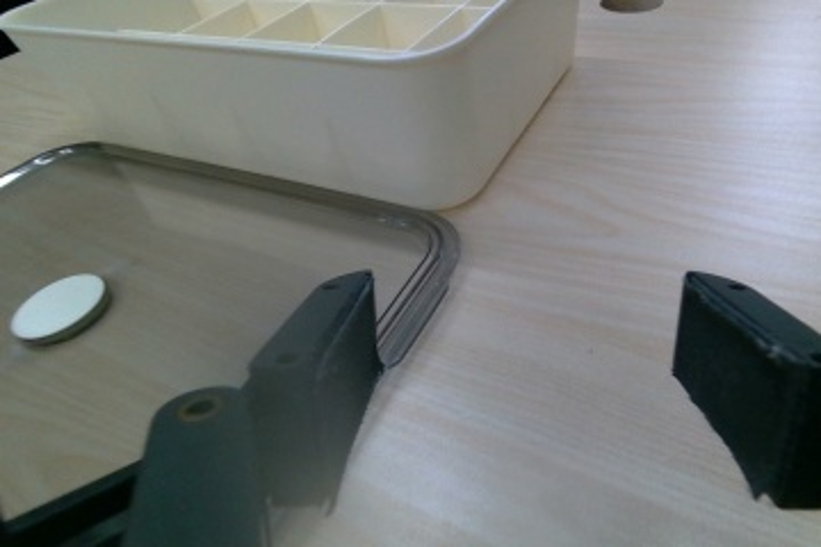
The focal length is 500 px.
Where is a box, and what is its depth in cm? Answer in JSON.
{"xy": [343, 112], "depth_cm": 20.0}
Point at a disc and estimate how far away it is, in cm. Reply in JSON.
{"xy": [58, 308], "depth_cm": 20.6}
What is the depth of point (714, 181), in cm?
22.9
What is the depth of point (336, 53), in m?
0.18
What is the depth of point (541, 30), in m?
0.25
